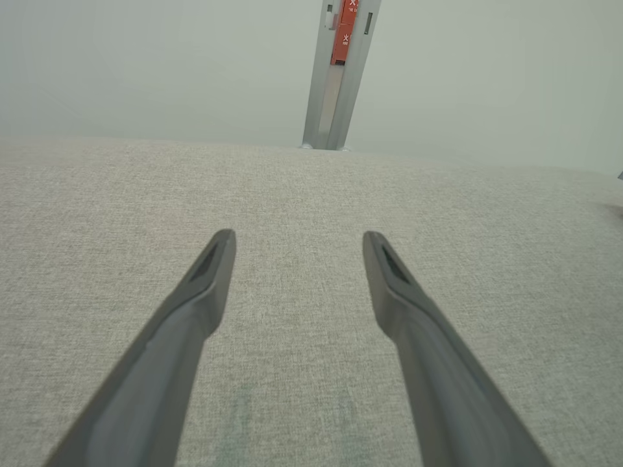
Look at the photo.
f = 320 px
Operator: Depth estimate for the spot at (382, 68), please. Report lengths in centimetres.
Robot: Somewhere near 61.7 cm.
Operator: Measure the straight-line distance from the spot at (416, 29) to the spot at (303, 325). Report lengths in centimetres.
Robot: Around 62.2 cm, point to point.
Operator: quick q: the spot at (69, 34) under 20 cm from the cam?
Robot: no
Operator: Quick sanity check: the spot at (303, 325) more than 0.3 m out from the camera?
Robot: no
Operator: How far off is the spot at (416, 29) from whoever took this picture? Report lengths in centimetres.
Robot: Roughly 58.2 cm from the viewpoint.
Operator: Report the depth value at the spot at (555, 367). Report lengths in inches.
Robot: That's 7.7 in.
